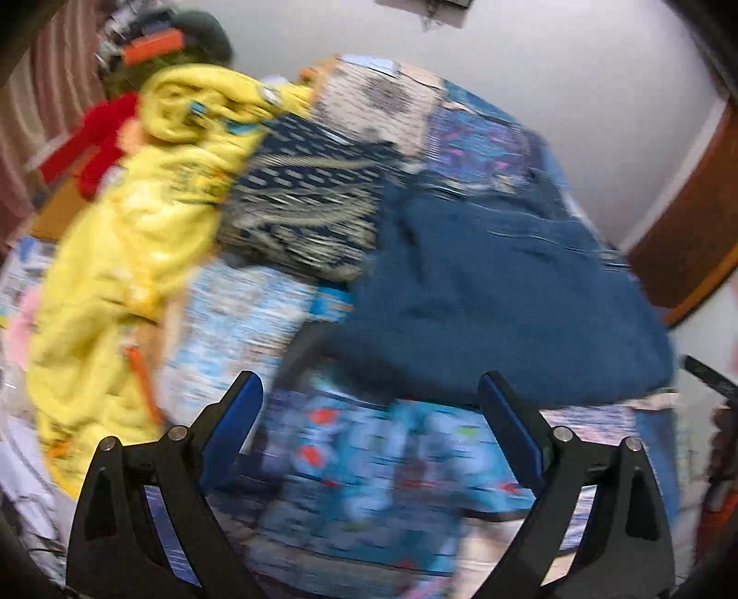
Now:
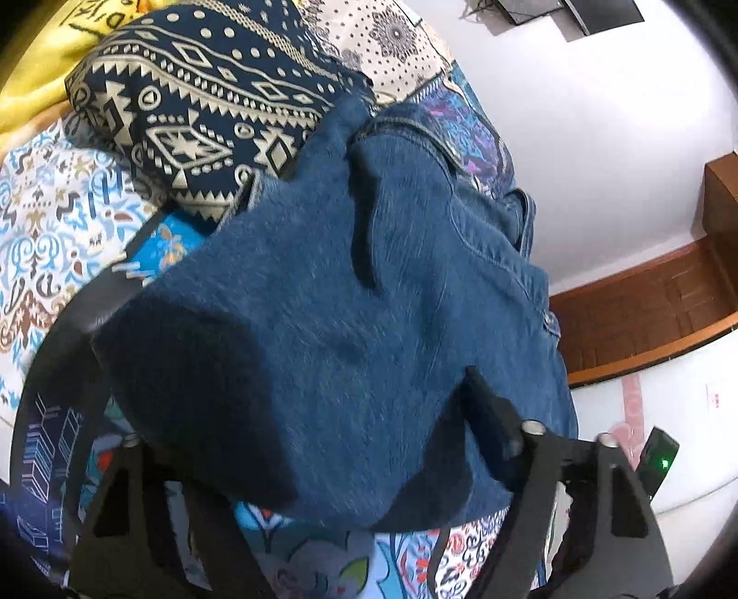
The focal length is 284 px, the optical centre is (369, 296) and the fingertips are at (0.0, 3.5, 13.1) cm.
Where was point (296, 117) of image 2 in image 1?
[364, 207]
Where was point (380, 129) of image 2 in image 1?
[407, 199]
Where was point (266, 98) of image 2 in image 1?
[341, 205]
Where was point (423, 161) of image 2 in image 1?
[438, 206]
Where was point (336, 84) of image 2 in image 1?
[374, 168]
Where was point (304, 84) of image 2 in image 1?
[355, 181]
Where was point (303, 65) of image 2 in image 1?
[347, 168]
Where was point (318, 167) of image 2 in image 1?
[389, 237]
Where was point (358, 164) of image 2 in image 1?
[405, 225]
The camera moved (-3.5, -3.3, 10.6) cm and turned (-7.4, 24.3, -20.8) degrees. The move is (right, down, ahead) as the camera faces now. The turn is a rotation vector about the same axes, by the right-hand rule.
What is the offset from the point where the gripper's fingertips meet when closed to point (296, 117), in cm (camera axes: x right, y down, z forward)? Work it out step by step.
Match in image 1: (364, 207)
Lens distortion: too large to triangulate
Depth ≈ 14.8 cm
Right of the camera ≈ -4.6 cm
Down from the camera ≈ -11.3 cm
From the fingertips = (right, down, depth) - fingertips = (-4.6, -11.3, 14.8) - (0.0, 3.5, 13.1) = (-4.6, -14.8, 1.7) cm
Between the fingers? no
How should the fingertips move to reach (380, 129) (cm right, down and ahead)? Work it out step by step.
Match in image 1: (407, 199)
Lens distortion: too large to triangulate
Depth ≈ 13.2 cm
Right of the camera ≈ 0.6 cm
Down from the camera ≈ -8.9 cm
From the fingertips = (right, down, depth) - fingertips = (0.6, -8.9, 13.2) - (0.0, 3.5, 13.1) = (0.6, -12.4, 0.1) cm
Between the fingers? no
